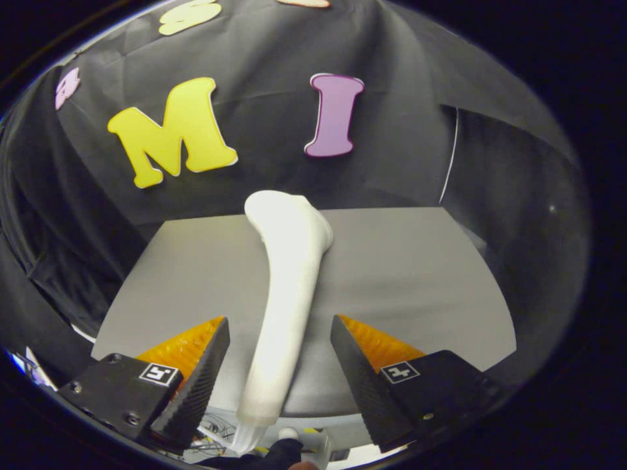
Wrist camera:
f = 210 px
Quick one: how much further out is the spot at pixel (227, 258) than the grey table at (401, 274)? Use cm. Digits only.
4.6
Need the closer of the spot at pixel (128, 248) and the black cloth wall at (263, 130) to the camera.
spot at pixel (128, 248)
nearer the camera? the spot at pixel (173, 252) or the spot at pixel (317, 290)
spot at pixel (317, 290)
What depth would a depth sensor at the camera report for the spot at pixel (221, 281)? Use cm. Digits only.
22.1
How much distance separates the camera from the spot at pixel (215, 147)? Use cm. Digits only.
52.1
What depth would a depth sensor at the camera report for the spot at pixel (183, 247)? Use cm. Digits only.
27.7
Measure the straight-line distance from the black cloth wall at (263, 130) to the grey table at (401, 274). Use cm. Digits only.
55.5
